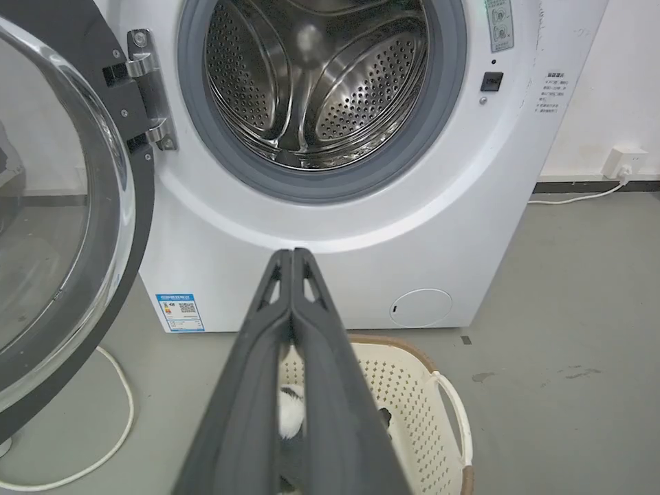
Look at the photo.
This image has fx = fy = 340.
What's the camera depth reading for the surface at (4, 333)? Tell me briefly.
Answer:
279 mm or so.
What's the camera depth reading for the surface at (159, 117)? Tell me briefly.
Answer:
398 mm or so.
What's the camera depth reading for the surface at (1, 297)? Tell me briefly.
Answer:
278 mm or so.
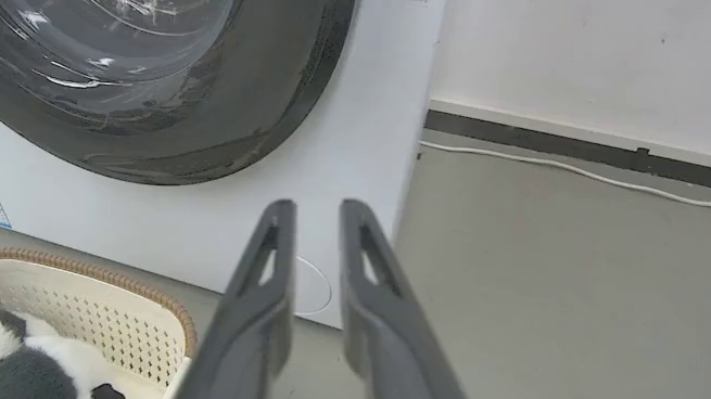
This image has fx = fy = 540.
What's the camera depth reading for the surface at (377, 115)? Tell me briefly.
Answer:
457 mm or so.
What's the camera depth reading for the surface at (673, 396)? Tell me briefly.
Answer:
693 mm or so.
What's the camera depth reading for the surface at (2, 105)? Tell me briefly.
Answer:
515 mm or so.
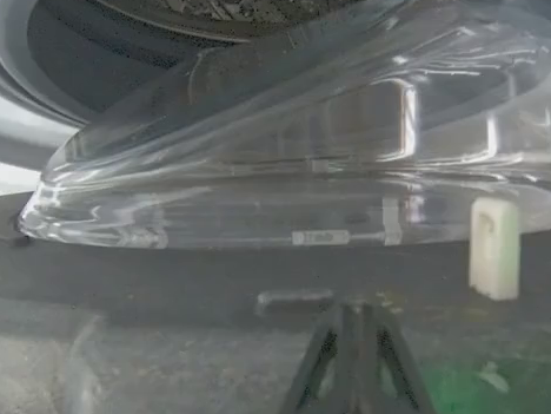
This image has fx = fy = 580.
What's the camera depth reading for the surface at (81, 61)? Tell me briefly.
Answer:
353 mm or so.
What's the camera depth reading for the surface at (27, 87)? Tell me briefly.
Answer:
322 mm or so.
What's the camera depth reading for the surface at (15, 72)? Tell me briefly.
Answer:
299 mm or so.
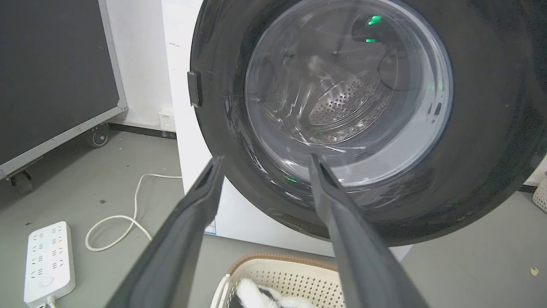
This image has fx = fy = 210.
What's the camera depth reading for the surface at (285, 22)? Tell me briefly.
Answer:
341 mm or so.
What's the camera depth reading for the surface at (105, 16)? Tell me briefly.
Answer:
854 mm or so.
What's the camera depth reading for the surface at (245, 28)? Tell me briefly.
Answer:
333 mm or so.
